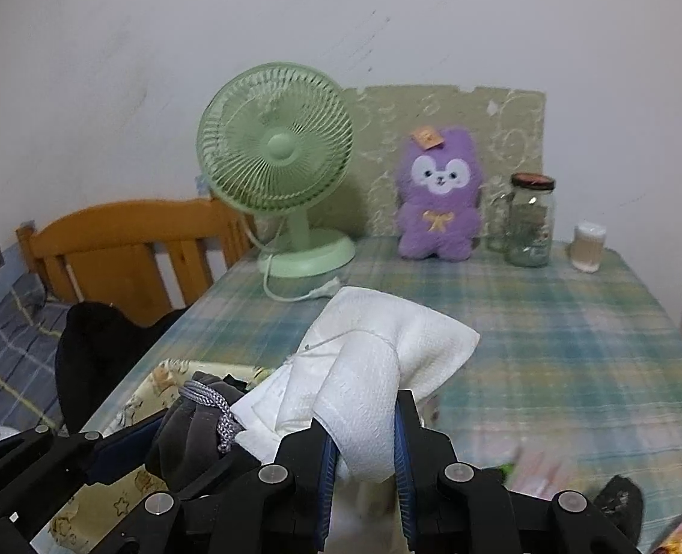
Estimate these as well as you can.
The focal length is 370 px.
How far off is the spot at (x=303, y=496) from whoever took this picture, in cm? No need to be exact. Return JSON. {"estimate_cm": 7}
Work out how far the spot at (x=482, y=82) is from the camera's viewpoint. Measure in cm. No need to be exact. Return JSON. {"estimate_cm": 54}
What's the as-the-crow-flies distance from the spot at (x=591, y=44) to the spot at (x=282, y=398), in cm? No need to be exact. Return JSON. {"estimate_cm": 71}
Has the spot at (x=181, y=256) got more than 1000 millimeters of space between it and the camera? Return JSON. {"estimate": false}
